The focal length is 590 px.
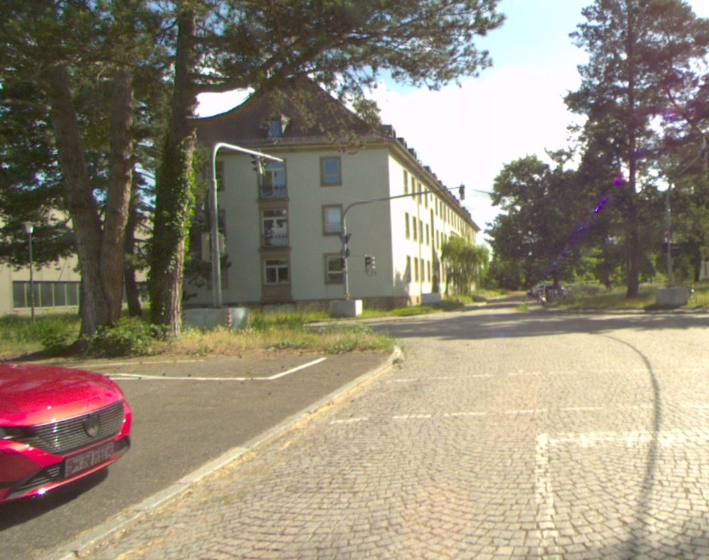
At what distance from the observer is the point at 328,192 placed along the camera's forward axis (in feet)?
146

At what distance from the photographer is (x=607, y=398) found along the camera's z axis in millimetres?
7445

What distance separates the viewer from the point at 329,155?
4444cm

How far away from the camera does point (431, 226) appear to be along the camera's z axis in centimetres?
5713

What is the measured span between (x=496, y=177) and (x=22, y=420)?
5063cm

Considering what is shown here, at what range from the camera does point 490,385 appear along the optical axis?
31.4 feet

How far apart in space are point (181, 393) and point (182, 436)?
10.5 feet

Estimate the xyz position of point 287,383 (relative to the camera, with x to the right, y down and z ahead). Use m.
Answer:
(-1.04, 1.87, 11.41)

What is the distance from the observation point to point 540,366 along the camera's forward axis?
10.9 m

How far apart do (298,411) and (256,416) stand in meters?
0.54

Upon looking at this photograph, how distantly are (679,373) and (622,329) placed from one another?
9.17 meters

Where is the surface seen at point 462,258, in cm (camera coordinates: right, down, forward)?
(1132, -230, 6040)

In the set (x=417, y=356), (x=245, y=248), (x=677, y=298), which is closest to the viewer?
(x=417, y=356)

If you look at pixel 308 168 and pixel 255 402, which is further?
pixel 308 168

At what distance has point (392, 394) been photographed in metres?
9.75

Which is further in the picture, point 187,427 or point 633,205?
point 633,205

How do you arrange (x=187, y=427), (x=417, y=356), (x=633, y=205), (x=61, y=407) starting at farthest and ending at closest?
(x=633, y=205), (x=417, y=356), (x=187, y=427), (x=61, y=407)

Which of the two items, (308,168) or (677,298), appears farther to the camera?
(308,168)

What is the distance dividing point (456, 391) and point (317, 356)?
230 inches

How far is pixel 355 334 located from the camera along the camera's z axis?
17.4 m

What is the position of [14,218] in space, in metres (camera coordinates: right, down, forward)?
(-19.39, -3.68, 44.16)

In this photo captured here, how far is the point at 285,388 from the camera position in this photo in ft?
35.8

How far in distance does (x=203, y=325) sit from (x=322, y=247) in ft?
81.8
